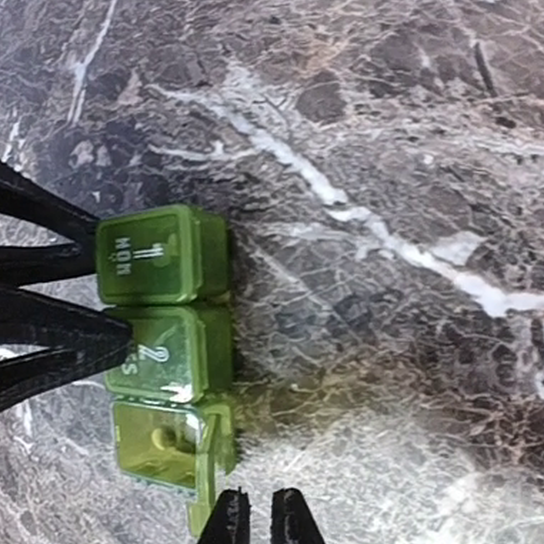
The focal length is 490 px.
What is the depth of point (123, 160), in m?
0.185
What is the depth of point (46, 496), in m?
0.215
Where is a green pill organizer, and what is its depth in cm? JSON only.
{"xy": [162, 256], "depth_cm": 14.0}
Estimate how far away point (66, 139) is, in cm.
20.6
